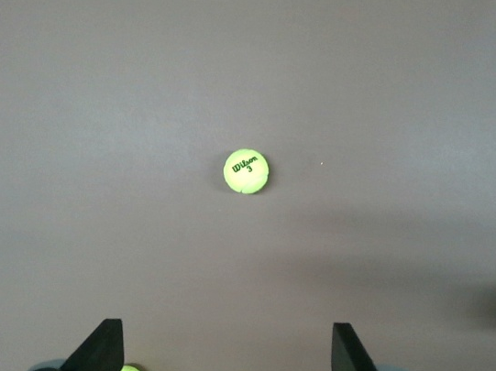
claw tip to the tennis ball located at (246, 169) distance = 378 millimetres
